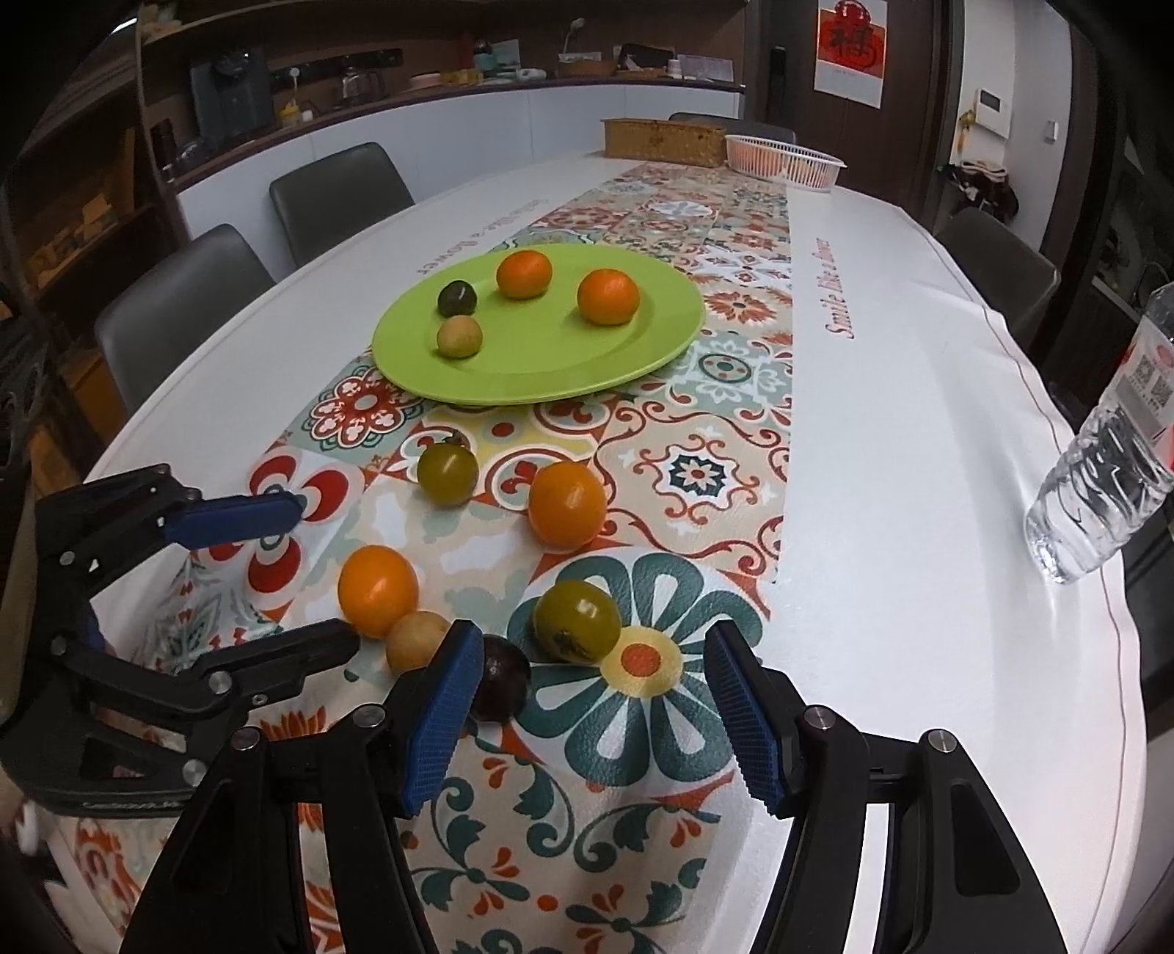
(1) Report the point-to-point distance between the white basket at (756,157) and the green plate at (540,352). [centimetres]
Solution: Around 78.6 centimetres.
(2) For a 7 centimetres opening, is the orange at (569,501) narrow enough? (yes/no)
Solution: Yes.
(3) I'm trying to tell which is farther from the camera, the orange at (569,501) or the dark fruit at (503,690).
Solution: The orange.
(4) the depth at the green plate at (540,352)? [centimetres]
Solution: Around 26.0 centimetres.
